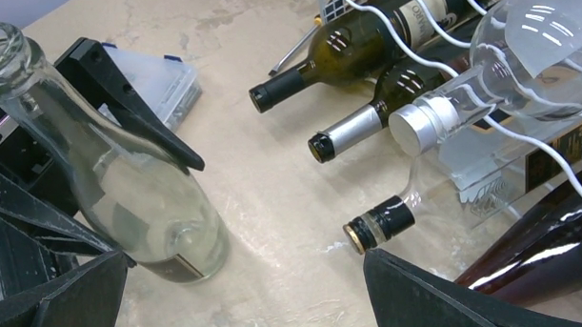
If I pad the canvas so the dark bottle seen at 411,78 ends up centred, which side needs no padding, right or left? left
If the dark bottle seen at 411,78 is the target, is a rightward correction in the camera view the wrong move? no
